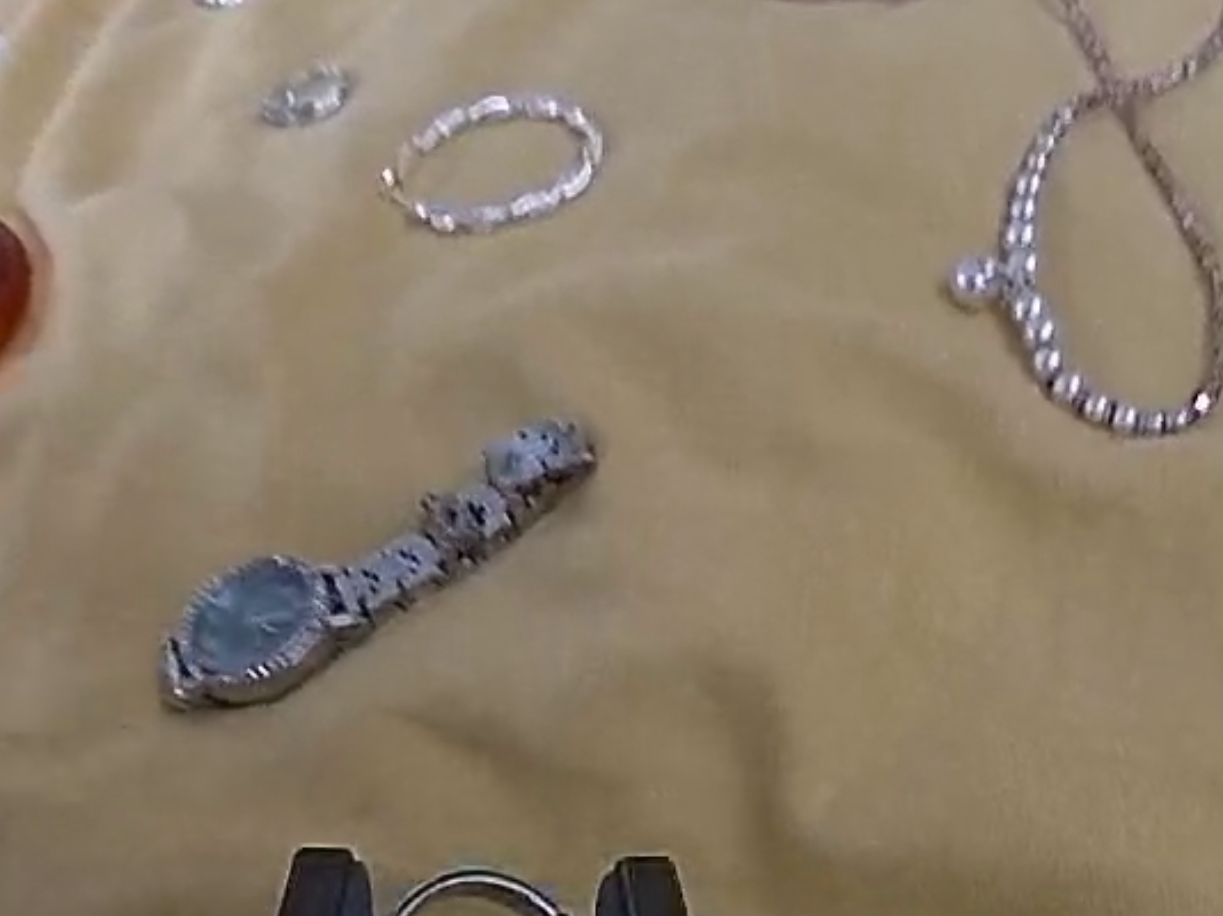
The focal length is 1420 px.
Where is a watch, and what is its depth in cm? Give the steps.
Position in the image: (356, 578)
Edge pixels: (163, 679), (593, 464)
Apparent size = √((593 − 163)² + (679 − 464)²) = 481 px
Actual size ≈ 6.9 cm
Depth = focal length × actual size ÷ apparent size = 1420 × 6.9 ÷ 481 = 20.4 cm
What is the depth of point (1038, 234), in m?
0.212
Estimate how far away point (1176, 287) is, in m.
0.197
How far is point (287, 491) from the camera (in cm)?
21.9
